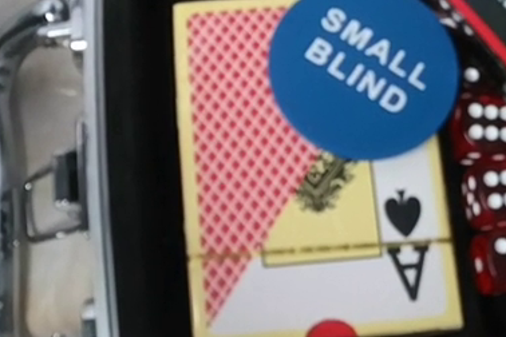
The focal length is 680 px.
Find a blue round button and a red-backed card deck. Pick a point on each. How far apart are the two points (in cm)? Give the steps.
Blue round button: at (363, 58), depth ≈ 16.7 cm
Red-backed card deck: at (315, 248), depth ≈ 16.3 cm
Offset across the image ≈ 4.9 cm
Depth offset = 16.7 - 16.3 = 0.4 cm
Total distance = √(offset across the image² + depth offset²) = √(4.9² + 0.4²) = 4.9 cm
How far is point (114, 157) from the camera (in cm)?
15.6
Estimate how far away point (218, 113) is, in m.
0.168
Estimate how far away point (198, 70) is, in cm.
16.9
